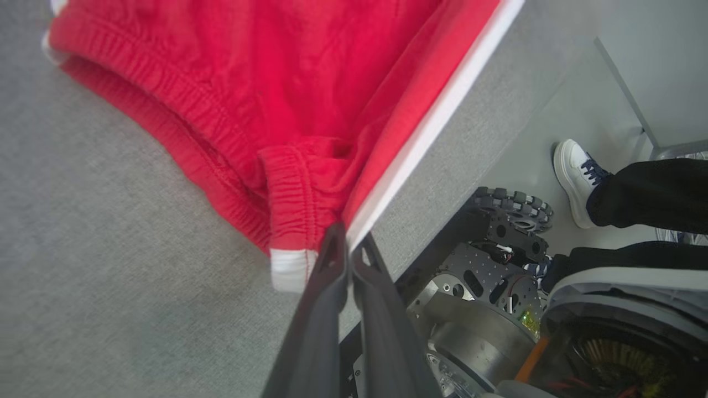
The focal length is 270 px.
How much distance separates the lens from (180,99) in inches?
4.87

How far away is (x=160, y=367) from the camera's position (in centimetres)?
13.8

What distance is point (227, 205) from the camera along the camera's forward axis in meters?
0.144

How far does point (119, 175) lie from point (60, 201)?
27 millimetres

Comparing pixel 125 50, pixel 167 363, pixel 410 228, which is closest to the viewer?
pixel 125 50

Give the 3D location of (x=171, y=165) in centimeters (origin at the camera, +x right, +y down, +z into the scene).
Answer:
(-9.6, -1.5, 14.3)

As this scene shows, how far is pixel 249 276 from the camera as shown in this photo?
6.28 inches

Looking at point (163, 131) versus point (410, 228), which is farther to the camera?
point (410, 228)

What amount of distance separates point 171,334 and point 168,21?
0.157 meters

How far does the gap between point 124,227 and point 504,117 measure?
0.306 meters

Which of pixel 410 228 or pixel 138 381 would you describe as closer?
pixel 138 381

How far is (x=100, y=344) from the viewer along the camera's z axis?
12.7cm

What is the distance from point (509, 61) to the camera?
10.77 inches

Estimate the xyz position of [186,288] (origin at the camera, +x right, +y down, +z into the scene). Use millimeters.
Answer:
(-89, 52, 145)

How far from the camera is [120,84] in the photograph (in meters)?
0.130

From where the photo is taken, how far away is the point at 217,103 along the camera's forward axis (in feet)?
0.430

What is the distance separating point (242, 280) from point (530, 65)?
1.142 feet

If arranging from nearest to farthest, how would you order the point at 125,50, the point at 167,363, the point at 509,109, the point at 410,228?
the point at 125,50 → the point at 167,363 → the point at 410,228 → the point at 509,109

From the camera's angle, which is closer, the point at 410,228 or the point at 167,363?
the point at 167,363

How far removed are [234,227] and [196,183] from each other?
32 millimetres

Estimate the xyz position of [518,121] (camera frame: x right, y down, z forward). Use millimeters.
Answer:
(167, -71, 271)

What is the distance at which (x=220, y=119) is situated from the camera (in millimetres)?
132

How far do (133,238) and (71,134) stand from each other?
0.191 feet
